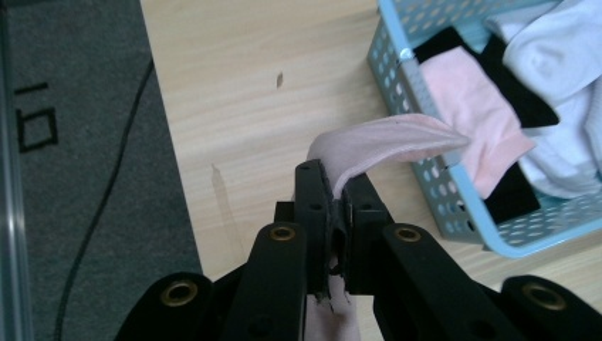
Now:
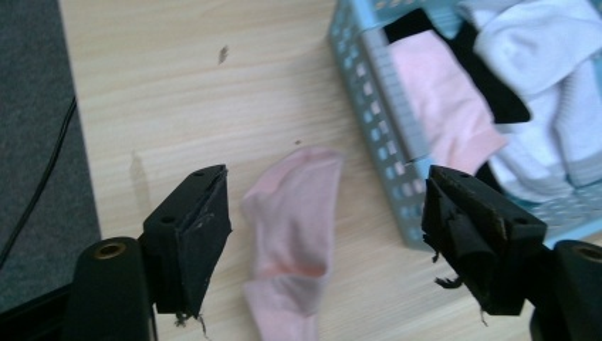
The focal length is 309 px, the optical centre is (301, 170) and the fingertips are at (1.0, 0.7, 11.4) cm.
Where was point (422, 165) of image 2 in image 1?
[454, 171]
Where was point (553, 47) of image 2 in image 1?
[579, 55]
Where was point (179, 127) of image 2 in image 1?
[248, 142]
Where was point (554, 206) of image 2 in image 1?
[581, 202]
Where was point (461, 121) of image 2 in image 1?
[491, 128]
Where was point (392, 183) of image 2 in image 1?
[429, 185]
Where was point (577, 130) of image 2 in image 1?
out of view
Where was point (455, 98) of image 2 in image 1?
[484, 108]
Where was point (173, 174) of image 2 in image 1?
[245, 181]
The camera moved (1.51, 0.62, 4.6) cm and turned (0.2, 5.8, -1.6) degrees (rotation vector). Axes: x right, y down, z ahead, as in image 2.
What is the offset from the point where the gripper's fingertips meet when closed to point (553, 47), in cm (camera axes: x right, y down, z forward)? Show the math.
In image 1: (579, 55)
Lens distortion: small
Without the rotation = (579, 55) rotated by (-0.2, -5.8, 1.6) degrees = (529, 72)
Parallax in y = 72 - 47 = 25 px
Pixels from centre = 72 - 170 = -98 px
Depth = (focal length * move down - pixels from centre * move ahead) / parallax = (309 * 0.62 - (-98) * 4.6) / 25 = (191.58 - (-450.8)) / 25 = 642.38 / 25 = 25.7 cm
Right of the camera ~ 21.2 cm
Down from the camera ~ -10.3 cm
From the fingertips = (right, down, depth) - fingertips = (21.2, -10.3, 25.7) - (1.0, 0.7, 11.4) = (20.2, -11.0, 14.3) cm
Between the fingers? no
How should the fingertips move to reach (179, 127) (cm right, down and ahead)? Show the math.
In image 1: (248, 142)
Lens distortion: small
Without the rotation = (248, 142) rotated by (-0.2, -5.8, 1.6) degrees = (216, 141)
Parallax in x = 216 - 179 = 37 px
Pixels from centre = 216 - 301 = -85 px
Depth = (focal length * move right - pixels from centre * move ahead) / parallax = (309 * 1.51 - (-85) * 4.6) / 37 = (466.59 - (-391)) / 37 = 857.59 / 37 = 23.2 cm
Right of the camera = (x - centre x) * depth / focal length = (179 - 301) * 23.2 / 309 = -9.2 cm
Down from the camera = (y - centre y) * depth / focal length = (127 - 170) * 23.2 / 309 = -3.2 cm
From the fingertips = (right, down, depth) - fingertips = (-9.2, -3.2, 23.2) - (1.0, 0.7, 11.4) = (-10.2, -3.9, 11.8) cm
Between the fingers? no
